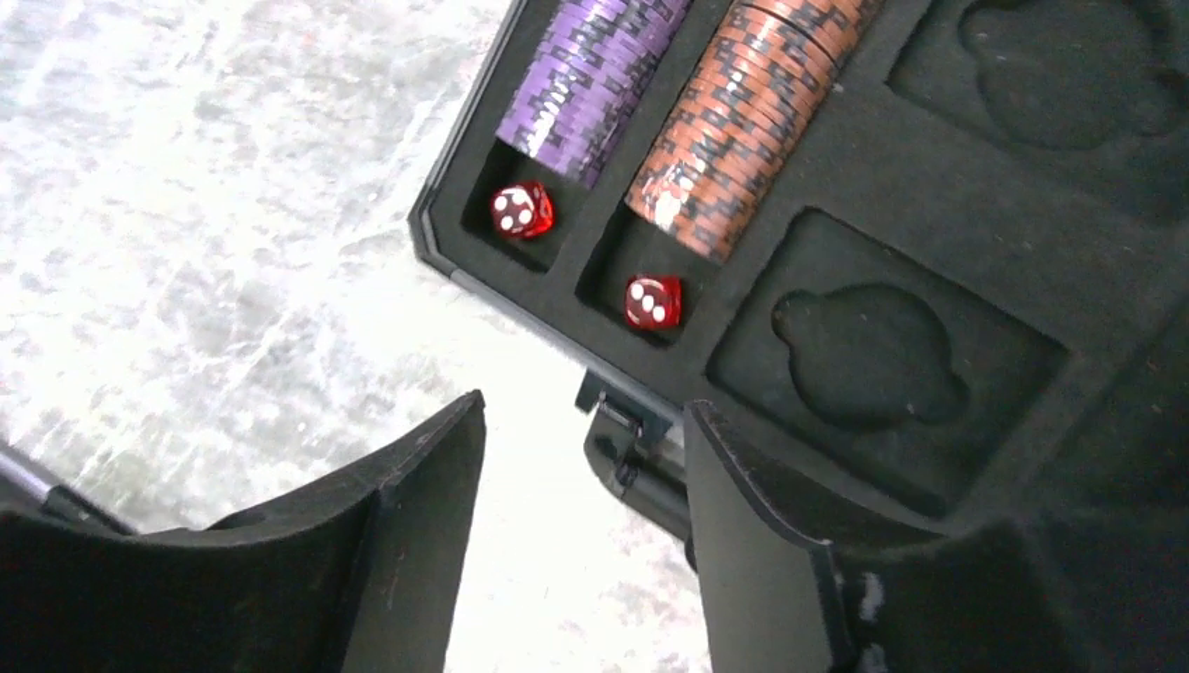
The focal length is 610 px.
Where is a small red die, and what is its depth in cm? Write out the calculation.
Position in the image: (654, 290)
Opposite edges: (624, 302), (680, 302)
Size in pixels = 680 - 624 = 56 px
Actual size ≈ 2.0 cm
Distance = focal length × actual size / size in pixels = 610 × 2.0 / 56 = 21.8 cm
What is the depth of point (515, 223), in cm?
22.3
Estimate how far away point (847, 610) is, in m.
0.05
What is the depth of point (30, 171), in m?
0.34
